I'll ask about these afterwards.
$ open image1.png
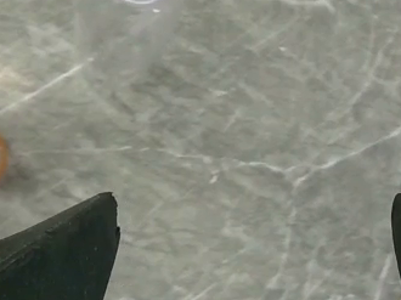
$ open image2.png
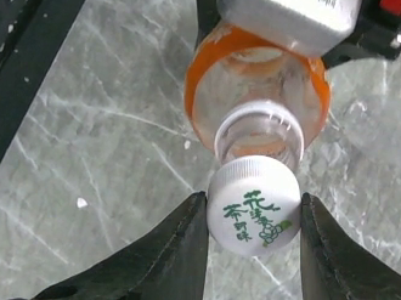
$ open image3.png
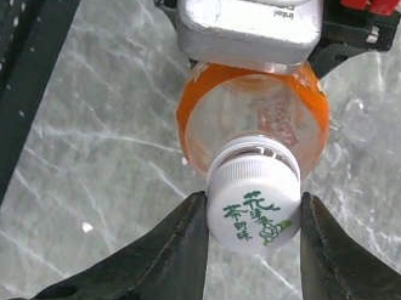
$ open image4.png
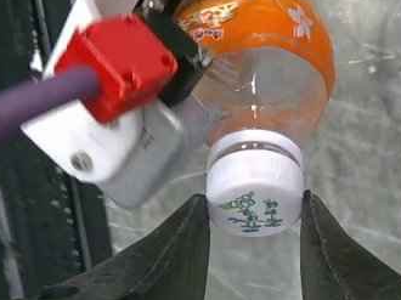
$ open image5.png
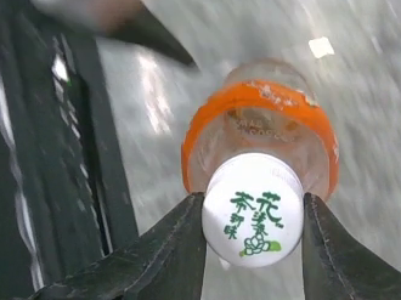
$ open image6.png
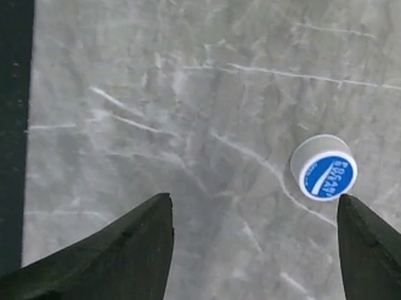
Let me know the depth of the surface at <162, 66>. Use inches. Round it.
~8 inches.
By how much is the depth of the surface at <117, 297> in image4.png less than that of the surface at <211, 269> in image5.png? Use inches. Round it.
15 inches.
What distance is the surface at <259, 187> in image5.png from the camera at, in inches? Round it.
~5 inches.
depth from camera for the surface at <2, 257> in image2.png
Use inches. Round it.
~17 inches.
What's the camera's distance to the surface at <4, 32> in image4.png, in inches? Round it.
~18 inches.
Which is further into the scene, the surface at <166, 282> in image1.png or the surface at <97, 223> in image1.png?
The surface at <166, 282> in image1.png.
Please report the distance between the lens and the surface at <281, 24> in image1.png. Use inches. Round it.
~19 inches.
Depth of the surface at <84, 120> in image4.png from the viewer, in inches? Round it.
~5 inches.
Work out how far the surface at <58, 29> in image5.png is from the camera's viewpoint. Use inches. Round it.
~19 inches.
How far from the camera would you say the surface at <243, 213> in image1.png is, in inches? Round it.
~18 inches.
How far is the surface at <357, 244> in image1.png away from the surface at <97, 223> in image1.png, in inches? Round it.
~17 inches.
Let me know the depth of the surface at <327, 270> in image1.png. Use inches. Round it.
~19 inches.
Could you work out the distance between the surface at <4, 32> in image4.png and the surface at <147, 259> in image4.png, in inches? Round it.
~16 inches.
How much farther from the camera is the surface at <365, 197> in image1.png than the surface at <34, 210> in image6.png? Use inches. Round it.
11 inches.
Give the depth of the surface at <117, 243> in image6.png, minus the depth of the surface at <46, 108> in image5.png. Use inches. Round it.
-15 inches.
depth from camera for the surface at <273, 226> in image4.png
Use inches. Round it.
~6 inches.
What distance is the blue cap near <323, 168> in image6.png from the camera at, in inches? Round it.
~9 inches.
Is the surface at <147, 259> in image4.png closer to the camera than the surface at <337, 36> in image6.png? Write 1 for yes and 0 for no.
1
